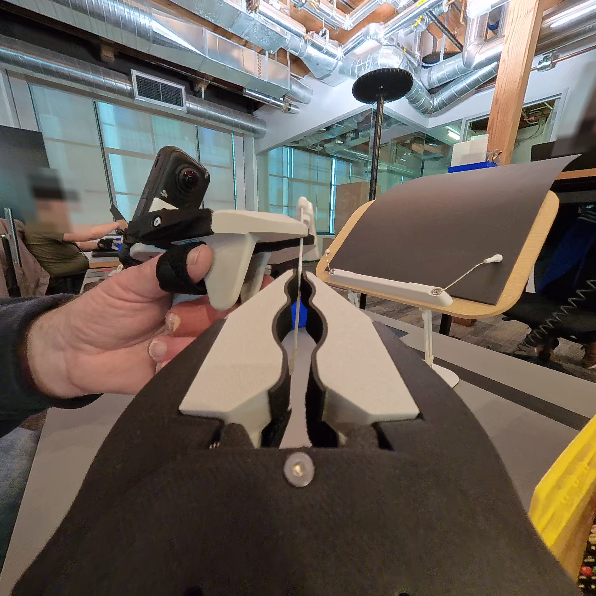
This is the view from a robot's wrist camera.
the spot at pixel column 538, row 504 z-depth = 15.2cm
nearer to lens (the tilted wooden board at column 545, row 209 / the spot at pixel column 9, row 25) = the tilted wooden board at column 545, row 209
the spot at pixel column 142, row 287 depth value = 16.1cm
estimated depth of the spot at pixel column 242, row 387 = 7.0cm
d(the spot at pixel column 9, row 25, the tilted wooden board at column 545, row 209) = 557.1cm
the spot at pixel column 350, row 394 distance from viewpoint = 6.8cm
